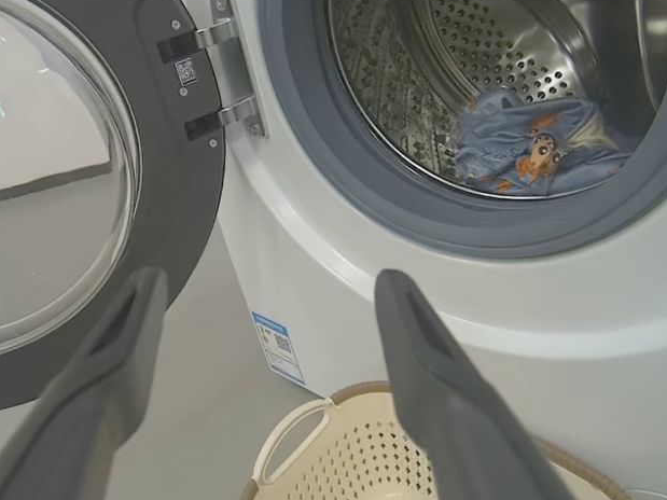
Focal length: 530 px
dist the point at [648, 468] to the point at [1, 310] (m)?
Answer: 0.537 m
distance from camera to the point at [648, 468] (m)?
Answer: 0.433 m
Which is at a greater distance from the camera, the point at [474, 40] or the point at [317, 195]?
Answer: The point at [474, 40]
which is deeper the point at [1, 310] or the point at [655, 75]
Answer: The point at [655, 75]
